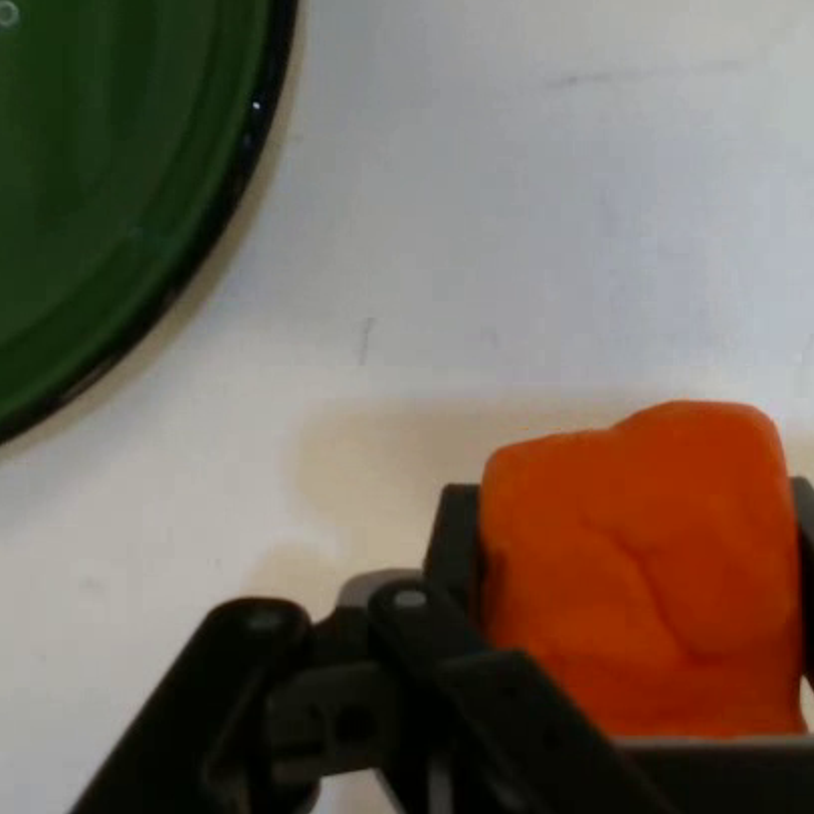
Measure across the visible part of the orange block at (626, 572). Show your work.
Actual size ≈ 3.9 cm
Endpoints: (487, 579), (796, 565)
Size in the image = √((796 - 487)² + (579 - 565)²) = 309 px
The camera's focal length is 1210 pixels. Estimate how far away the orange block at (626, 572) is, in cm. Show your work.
Depth = focal length · actual size / size in the image = 1210 · 3.9 / 309 = 15.3 cm
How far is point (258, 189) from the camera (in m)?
0.270
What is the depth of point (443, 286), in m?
0.262
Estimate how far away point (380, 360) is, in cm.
26.4
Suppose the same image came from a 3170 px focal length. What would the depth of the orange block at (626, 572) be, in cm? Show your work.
Depth = focal length · actual size / size in the image = 3170 · 3.9 / 309 = 40.0 cm
